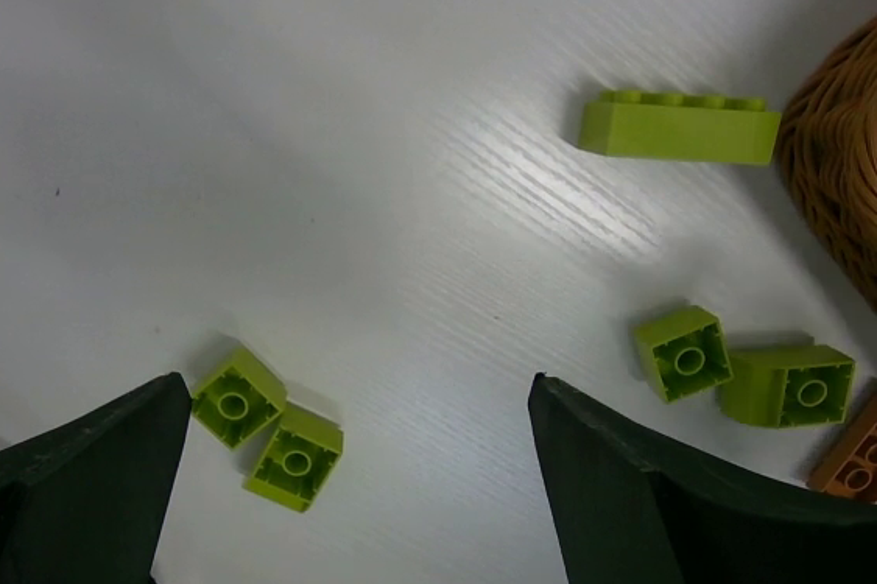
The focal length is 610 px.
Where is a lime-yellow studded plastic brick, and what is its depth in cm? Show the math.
Position in the image: (630, 123)
Edges: (583, 121), (775, 132)
Size in pixels = √((775 - 583)² + (132 - 121)²) = 192 px
Actual size ≈ 6.8 cm
Depth = focal length · actual size / size in pixels = 610 · 6.8 / 192 = 21.6 cm
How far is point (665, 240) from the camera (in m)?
0.26
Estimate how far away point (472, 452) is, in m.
0.29
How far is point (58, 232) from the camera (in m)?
0.25
